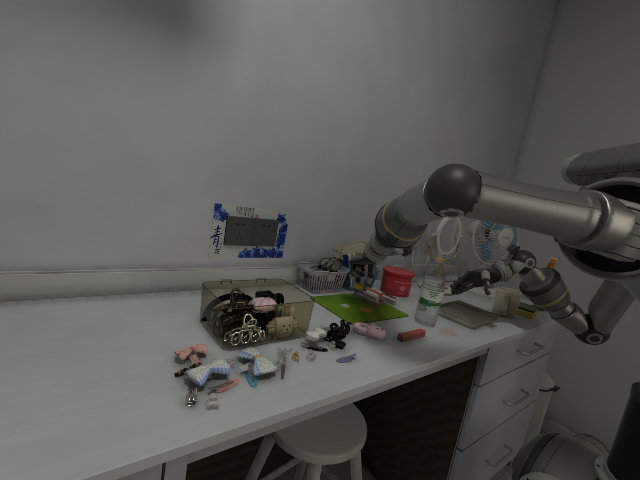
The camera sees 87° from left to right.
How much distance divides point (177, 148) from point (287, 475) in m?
1.24

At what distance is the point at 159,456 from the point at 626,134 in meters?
2.19

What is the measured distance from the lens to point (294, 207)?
3.637ft

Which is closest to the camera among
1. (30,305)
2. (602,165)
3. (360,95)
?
(30,305)

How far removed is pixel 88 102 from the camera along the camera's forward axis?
0.72 metres

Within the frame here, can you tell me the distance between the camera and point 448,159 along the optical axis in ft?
5.13

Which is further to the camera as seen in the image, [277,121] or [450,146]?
[450,146]

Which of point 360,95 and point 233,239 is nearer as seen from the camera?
point 233,239

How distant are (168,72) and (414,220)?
0.67 metres

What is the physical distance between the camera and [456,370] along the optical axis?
43.79 inches

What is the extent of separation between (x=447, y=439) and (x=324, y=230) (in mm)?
813

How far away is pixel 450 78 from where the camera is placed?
1438 mm

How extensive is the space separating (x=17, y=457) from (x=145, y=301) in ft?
1.54

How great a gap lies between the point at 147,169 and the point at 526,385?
1.55 meters

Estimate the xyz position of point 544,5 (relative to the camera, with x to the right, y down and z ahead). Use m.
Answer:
(1.168, -1.220, 1.764)

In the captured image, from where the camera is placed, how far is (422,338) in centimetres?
89.5

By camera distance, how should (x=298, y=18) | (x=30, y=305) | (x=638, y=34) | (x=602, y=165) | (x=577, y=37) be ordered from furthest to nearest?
(x=577, y=37)
(x=638, y=34)
(x=298, y=18)
(x=602, y=165)
(x=30, y=305)

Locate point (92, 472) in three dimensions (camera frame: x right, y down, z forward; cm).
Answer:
(-24.9, 25.4, 37.0)

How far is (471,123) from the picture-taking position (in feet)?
5.28

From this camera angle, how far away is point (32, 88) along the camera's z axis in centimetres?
66.8

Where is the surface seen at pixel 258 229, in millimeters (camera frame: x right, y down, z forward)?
(-188, -32, 1036)

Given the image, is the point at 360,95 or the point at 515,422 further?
the point at 515,422

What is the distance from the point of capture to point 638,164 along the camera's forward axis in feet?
2.17
